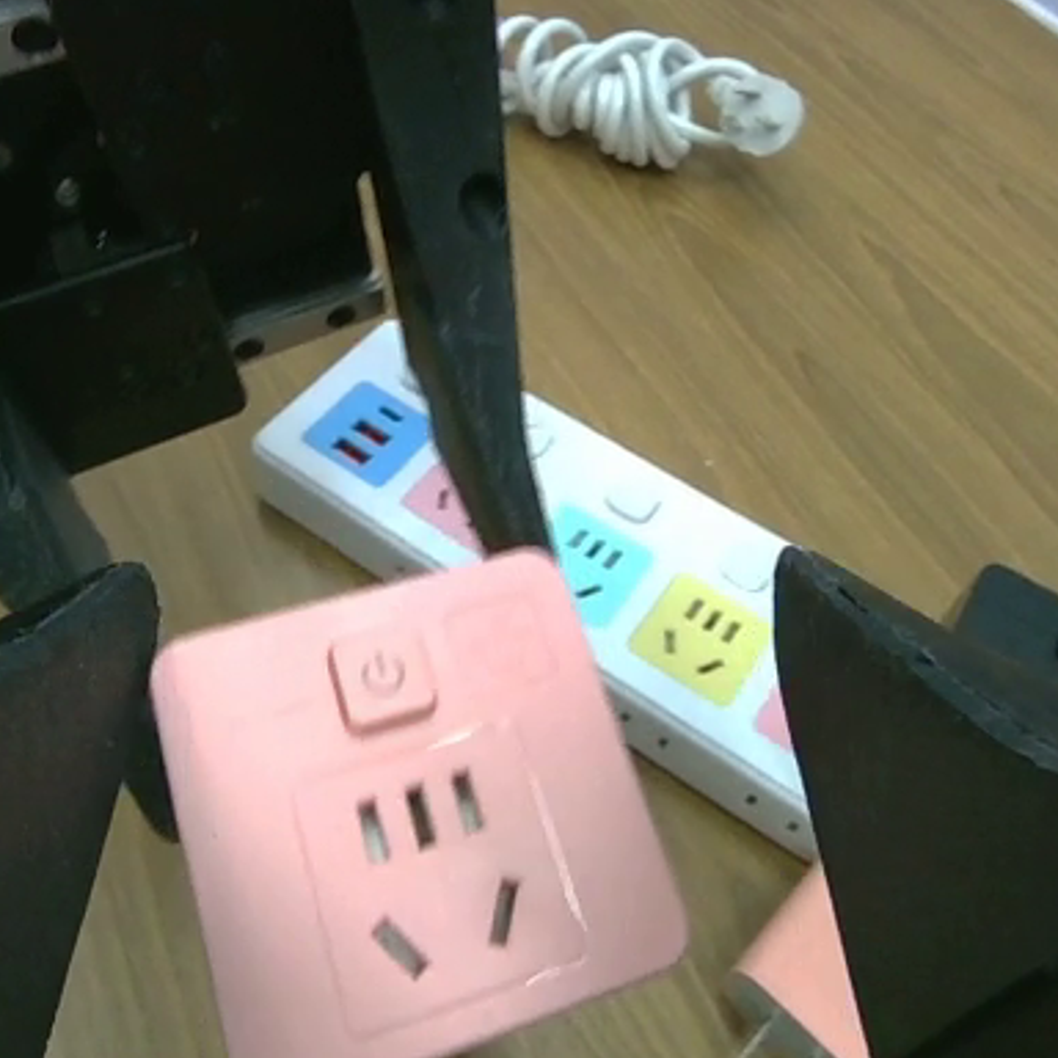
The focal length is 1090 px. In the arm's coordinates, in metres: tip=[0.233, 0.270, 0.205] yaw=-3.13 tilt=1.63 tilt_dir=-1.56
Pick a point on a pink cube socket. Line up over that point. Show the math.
Pink cube socket: pixel (428, 869)
Going straight down, the gripper lands at: (459, 594)
Gap right in the picture ≈ -0.003 m
Gap up in the picture ≈ -0.036 m
Picture right, in the arm's axes = (cos(yaw), sin(yaw)) = (cos(-3.13), sin(-3.13)) = (-1.000, -0.012)
Picture up, in the arm's axes = (-sin(yaw), cos(yaw)) = (0.012, -1.000)
Move = gap right · picture right + gap up · picture up = -0.003 · (-1.000, -0.012) + (-0.036) · (0.012, -1.000) = (0.003, 0.036) m
Goal = tip + move = (0.233, 0.270) + (0.003, 0.036) = (0.236, 0.306) m
Length of the move = √(0.003² + 0.036²) = 0.036 m
Lined up to begin with (within 0.02 m)? 0.036 ≥ 0.02, so no
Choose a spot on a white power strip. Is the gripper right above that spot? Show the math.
White power strip: pixel (668, 571)
Going straight down, the gripper lands at: (459, 594)
Gap right in the picture ≈ 0.070 m
Gap up in the picture ≈ 0.112 m
Picture right, in the arm's axes = (cos(yaw), sin(yaw)) = (cos(-3.13), sin(-3.13)) = (-1.000, -0.012)
Picture up, in the arm's axes = (-sin(yaw), cos(yaw)) = (0.012, -1.000)
Move = gap right · picture right + gap up · picture up = 0.070 · (-1.000, -0.012) + 0.112 · (0.012, -1.000) = (-0.069, -0.113) m
Goal = tip + move = (0.233, 0.270) + (-0.069, -0.113) = (0.164, 0.157) m
Length of the move = √((-0.069)² + (-0.113)²) = 0.132 m
Lined up (within 0.02 m)? 0.132 ≥ 0.02, so no
